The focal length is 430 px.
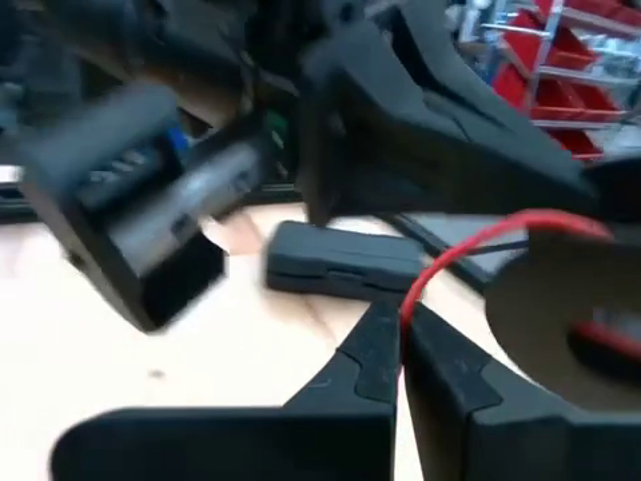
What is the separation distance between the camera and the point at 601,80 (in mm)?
2842

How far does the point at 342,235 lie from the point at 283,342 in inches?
5.60

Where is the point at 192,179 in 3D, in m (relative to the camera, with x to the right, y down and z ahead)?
(-0.032, -0.015, 0.113)

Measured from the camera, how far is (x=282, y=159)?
132 millimetres

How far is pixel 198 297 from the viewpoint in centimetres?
12.7

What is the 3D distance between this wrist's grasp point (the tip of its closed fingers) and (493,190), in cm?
4.5

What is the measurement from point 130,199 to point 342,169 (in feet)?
0.202

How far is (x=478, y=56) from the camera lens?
2.949m

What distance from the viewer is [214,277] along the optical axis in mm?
130

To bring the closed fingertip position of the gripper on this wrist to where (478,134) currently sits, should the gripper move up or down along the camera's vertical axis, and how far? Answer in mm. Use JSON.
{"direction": "up", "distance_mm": 48}

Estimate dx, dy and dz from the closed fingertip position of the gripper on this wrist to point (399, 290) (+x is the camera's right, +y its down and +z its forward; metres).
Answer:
(0.056, 0.029, 0.302)

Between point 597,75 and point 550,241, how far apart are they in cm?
346.6

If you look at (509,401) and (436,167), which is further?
(436,167)

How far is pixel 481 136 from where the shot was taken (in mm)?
113

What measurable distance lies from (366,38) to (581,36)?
3299 millimetres

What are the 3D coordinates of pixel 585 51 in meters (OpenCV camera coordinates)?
(1.670, -1.194, 2.571)

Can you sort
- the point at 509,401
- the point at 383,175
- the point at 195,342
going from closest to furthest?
1. the point at 509,401
2. the point at 383,175
3. the point at 195,342

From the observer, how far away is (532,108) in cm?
262.8

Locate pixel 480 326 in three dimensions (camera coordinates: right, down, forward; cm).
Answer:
(15.5, 8.3, 40.5)

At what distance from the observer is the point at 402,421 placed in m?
0.298

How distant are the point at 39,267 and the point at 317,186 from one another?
386 millimetres

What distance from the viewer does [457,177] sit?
0.121 m

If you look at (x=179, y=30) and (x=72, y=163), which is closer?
(x=72, y=163)

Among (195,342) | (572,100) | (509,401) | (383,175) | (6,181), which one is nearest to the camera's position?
(509,401)

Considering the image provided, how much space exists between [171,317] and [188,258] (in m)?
0.018

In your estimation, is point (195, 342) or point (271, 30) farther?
point (195, 342)

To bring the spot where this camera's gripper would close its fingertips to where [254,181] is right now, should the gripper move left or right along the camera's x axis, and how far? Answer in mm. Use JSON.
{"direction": "left", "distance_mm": 39}
